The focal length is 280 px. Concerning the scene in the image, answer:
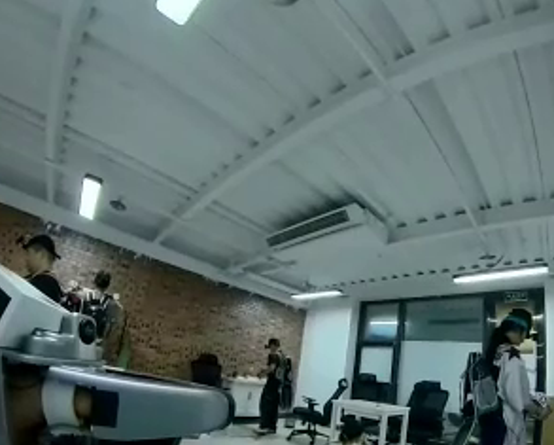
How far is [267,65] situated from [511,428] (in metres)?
2.83

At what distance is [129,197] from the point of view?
4.03 meters

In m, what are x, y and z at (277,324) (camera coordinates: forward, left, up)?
(5.684, 0.067, -2.037)

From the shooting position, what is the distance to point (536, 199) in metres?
2.12

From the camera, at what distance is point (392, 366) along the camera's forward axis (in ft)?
13.20

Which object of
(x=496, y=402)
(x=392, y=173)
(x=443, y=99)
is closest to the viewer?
(x=496, y=402)

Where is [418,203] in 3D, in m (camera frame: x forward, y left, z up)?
(2.846, -1.456, 0.266)

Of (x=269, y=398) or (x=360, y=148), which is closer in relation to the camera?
(x=360, y=148)

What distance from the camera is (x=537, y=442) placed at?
1923 millimetres

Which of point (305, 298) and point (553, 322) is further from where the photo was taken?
point (305, 298)

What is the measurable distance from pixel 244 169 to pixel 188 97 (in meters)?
0.76

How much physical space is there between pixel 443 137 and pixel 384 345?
3600 millimetres

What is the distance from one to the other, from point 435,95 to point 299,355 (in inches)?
191.28

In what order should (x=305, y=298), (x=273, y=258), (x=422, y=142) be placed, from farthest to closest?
(x=305, y=298)
(x=273, y=258)
(x=422, y=142)

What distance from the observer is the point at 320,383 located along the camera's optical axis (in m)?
4.54

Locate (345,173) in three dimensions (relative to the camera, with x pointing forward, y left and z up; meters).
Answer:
(2.813, -0.632, 0.490)

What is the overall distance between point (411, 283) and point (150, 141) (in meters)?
4.12

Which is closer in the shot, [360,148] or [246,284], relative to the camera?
[360,148]

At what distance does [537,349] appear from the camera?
2.58 meters

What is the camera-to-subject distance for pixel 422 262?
388.1cm

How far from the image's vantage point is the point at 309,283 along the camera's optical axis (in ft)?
17.61

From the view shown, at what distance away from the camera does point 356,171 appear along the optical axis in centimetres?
275.3

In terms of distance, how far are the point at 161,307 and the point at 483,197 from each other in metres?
4.76
